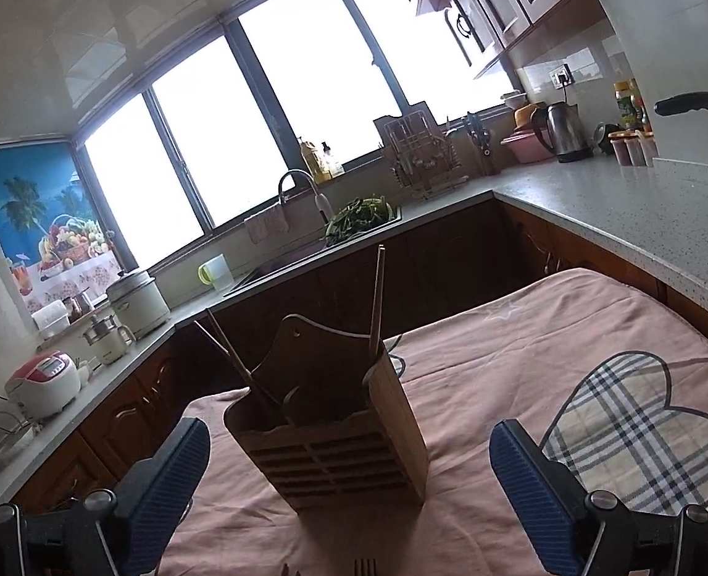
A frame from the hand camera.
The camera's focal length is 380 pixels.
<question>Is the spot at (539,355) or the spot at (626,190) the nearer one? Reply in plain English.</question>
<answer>Comparing how far the spot at (539,355) and the spot at (626,190) are from the camera, the nearer is the spot at (539,355).</answer>
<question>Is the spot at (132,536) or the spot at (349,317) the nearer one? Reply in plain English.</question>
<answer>Comparing how far the spot at (132,536) and the spot at (349,317) are from the camera, the nearer is the spot at (132,536).</answer>
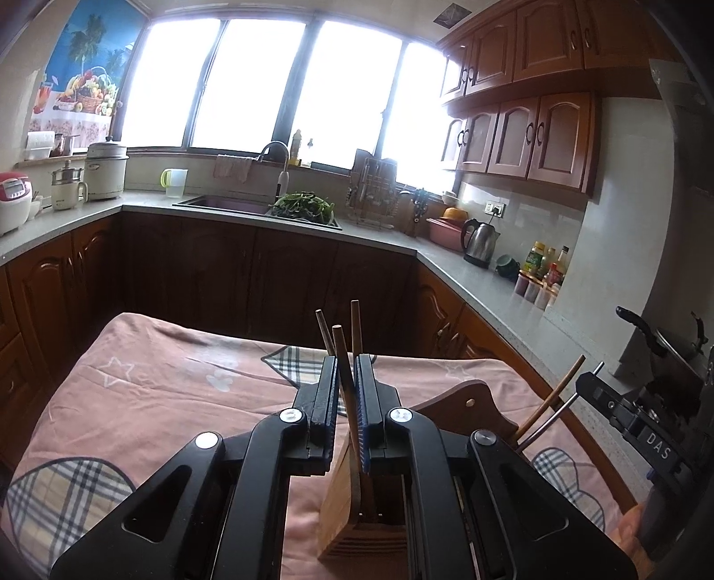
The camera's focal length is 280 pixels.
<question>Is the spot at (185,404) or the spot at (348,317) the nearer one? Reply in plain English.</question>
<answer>Comparing how far the spot at (185,404) and the spot at (348,317) are from the camera, the nearer is the spot at (185,404).</answer>
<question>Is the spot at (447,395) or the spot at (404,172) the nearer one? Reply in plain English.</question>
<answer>Comparing how far the spot at (447,395) and the spot at (404,172) are from the camera, the nearer is the spot at (447,395).</answer>
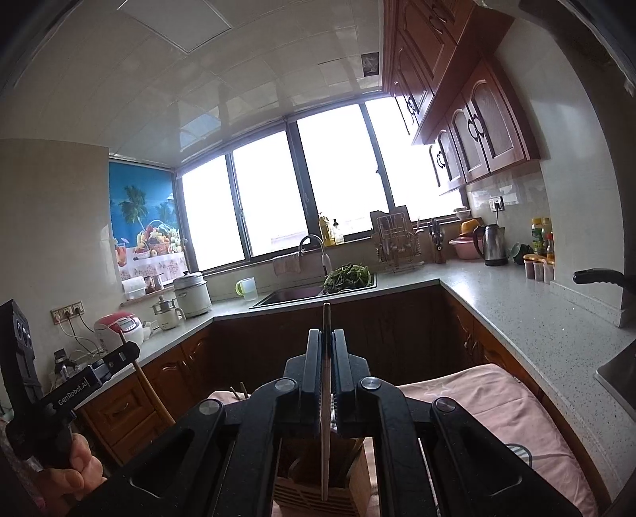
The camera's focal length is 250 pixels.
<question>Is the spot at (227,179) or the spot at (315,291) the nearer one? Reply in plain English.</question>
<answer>Comparing how far the spot at (227,179) and the spot at (315,291) are from the camera, the nearer is the spot at (315,291).</answer>
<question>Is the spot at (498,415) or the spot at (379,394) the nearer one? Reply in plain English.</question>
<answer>Comparing how far the spot at (498,415) and the spot at (379,394) are from the camera, the nearer is the spot at (379,394).</answer>
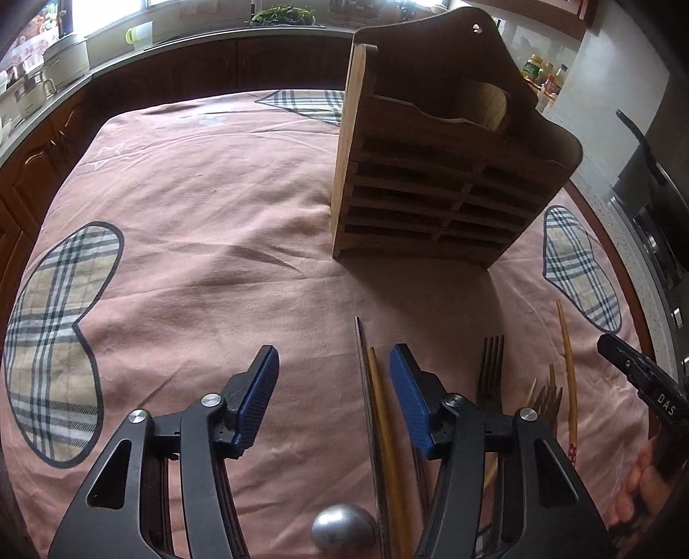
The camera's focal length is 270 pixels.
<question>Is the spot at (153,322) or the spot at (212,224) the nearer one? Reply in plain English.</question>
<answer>Comparing how far the spot at (153,322) and the spot at (212,224) are from the camera, the nearer is the spot at (153,322).</answer>
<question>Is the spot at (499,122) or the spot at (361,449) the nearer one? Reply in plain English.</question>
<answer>Comparing how far the spot at (499,122) and the spot at (361,449) are from the camera, the nearer is the spot at (499,122).</answer>
